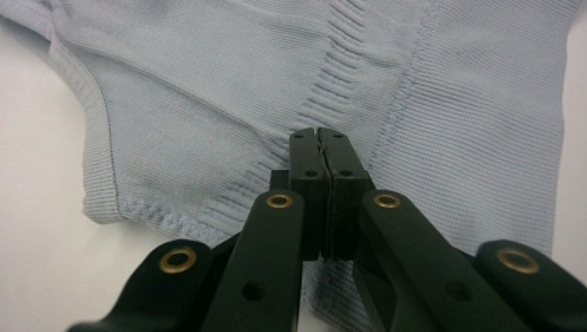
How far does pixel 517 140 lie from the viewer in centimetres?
11.0

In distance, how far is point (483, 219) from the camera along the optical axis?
92 mm

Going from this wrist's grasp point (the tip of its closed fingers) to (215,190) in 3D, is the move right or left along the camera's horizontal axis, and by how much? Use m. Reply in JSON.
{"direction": "left", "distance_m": 0.037}

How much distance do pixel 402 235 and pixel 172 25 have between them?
13.1 cm

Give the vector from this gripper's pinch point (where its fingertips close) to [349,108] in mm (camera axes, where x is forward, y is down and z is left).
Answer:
(2, -24, -11)

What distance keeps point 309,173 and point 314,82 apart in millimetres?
51

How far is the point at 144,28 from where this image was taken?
0.132 meters

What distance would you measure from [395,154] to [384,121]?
0.014 m

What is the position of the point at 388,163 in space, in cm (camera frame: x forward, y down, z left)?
(10.5, -0.1, -3.3)

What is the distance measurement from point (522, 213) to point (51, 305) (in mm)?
162

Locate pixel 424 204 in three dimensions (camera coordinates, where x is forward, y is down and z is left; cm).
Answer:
(9.9, 1.2, -4.3)

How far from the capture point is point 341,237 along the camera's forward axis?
0.272 feet

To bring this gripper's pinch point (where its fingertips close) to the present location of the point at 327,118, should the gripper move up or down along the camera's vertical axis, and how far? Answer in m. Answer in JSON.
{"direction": "up", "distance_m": 0.020}

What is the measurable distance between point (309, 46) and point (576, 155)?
104mm

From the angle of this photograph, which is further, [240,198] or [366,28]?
[366,28]

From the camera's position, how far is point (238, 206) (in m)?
0.102

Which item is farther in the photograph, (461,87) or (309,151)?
(461,87)

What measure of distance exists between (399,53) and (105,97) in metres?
0.117

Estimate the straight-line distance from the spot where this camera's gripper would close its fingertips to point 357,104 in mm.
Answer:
29

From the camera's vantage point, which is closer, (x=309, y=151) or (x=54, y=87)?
(x=309, y=151)

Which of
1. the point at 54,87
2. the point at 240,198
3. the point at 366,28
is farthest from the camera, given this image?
the point at 54,87

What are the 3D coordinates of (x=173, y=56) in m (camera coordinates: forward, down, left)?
(0.128, -0.047, 0.051)

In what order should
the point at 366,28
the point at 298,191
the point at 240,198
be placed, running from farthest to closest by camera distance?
the point at 366,28 → the point at 240,198 → the point at 298,191

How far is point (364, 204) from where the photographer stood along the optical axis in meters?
0.073

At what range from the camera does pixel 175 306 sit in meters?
0.051

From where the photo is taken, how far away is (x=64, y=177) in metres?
0.131

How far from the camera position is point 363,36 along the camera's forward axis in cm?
12.5
